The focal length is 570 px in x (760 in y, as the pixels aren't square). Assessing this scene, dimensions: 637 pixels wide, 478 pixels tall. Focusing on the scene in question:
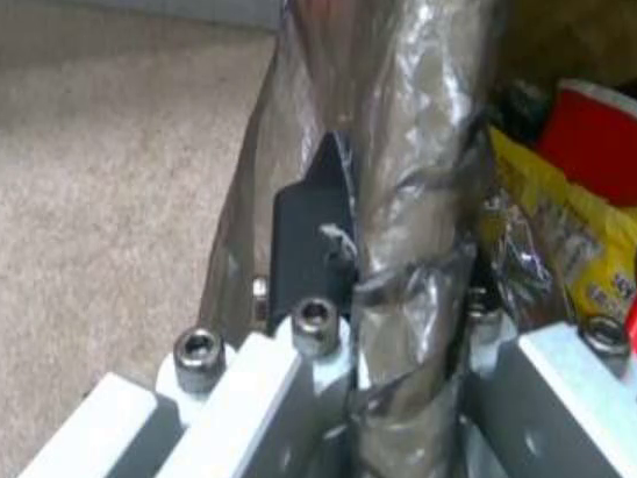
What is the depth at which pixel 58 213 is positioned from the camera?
453 millimetres

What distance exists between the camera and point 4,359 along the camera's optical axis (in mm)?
400

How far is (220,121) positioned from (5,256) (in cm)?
19.9

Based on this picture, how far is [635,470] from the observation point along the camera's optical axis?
0.075 meters

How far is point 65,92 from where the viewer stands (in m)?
0.504

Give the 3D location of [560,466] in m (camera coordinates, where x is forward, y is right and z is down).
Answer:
(0.088, 0.036, 0.025)

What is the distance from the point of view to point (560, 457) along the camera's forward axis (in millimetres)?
87

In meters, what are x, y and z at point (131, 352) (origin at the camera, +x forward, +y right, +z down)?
(0.412, -0.138, 0.063)

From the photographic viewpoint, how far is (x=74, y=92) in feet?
1.657

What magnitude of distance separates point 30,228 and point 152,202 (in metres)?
0.099

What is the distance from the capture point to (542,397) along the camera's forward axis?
0.294 feet

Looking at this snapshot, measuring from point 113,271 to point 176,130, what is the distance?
11.6 centimetres

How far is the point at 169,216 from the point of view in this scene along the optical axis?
1.510 feet

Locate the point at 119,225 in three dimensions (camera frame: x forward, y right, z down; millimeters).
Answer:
(453, -164, -8)

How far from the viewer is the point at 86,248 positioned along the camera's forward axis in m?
0.443

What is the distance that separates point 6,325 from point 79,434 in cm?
38.8
